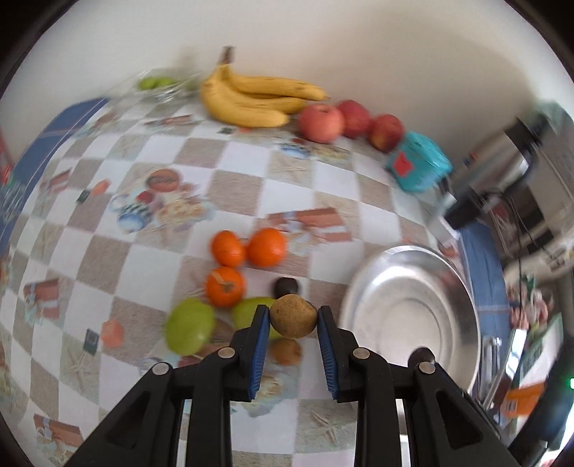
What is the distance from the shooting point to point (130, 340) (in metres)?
0.155

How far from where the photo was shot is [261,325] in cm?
9.8

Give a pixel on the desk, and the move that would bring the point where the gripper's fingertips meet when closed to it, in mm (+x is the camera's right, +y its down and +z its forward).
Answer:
[237, 201], offset (-62, -94, 115)

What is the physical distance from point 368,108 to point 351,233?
1.056 feet

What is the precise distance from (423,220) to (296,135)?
254 mm

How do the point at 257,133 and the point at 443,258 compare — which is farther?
the point at 257,133

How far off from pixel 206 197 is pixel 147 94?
0.249 metres

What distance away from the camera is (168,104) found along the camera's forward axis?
31.4cm

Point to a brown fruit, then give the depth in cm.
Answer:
(293, 316), 11.3 cm

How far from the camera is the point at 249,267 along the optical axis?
0.711 ft

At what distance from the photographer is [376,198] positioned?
0.303 metres

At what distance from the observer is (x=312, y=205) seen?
0.267 meters

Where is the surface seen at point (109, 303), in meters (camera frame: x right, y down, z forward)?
(-0.182, 0.051, 0.162)

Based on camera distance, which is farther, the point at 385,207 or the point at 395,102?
the point at 395,102

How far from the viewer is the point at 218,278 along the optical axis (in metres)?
0.174

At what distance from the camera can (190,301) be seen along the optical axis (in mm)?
160

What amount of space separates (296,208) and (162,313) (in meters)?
0.186

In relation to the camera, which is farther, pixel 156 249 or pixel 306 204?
pixel 306 204

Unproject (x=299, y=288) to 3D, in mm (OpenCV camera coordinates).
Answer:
(8, 33, 205)
